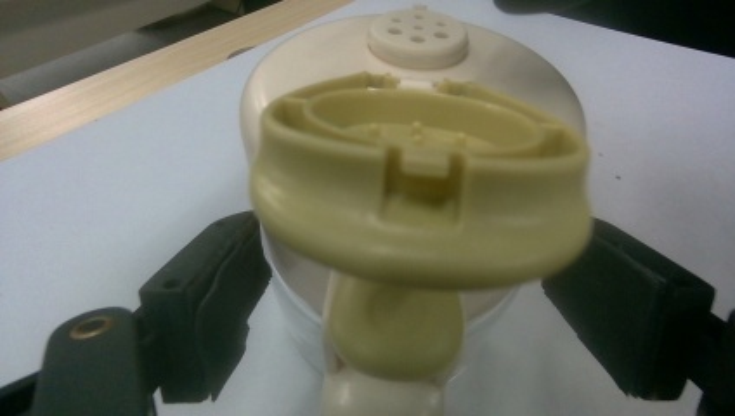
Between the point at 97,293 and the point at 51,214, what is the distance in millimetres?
66

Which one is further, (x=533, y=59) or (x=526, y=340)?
(x=526, y=340)

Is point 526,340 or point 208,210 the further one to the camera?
point 208,210

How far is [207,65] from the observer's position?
0.355 m

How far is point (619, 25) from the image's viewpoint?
404 millimetres

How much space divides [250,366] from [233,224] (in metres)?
0.091

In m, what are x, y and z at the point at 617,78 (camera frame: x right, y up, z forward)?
(0.212, 0.110, 0.317)

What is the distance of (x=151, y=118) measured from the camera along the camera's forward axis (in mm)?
260

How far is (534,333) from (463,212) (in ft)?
0.466

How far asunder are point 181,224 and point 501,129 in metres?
0.184

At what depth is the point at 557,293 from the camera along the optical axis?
0.089m

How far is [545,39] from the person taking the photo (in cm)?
36.1

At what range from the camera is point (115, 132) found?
0.248 metres

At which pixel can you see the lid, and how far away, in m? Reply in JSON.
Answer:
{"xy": [416, 200], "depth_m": 0.052}

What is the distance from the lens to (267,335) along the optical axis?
16.2 centimetres

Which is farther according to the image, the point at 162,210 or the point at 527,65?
the point at 162,210

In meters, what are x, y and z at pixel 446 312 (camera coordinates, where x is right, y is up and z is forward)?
(0.010, -0.014, 0.049)

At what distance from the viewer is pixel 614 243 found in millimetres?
76
